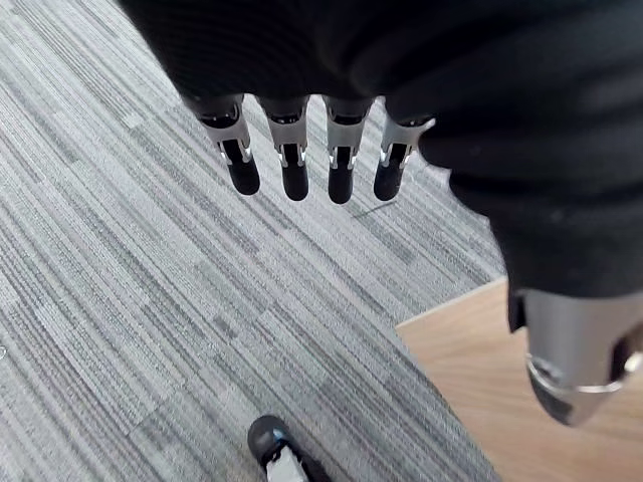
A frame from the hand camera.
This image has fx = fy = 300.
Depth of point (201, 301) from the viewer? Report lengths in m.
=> 0.517 m
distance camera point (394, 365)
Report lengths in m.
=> 0.523 m
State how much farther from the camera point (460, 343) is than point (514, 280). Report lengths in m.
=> 0.285 m
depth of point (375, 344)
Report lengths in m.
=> 0.532 m
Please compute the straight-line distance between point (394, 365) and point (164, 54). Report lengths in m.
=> 0.538 m
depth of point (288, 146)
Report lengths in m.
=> 0.143 m
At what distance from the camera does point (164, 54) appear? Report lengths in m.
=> 0.062 m
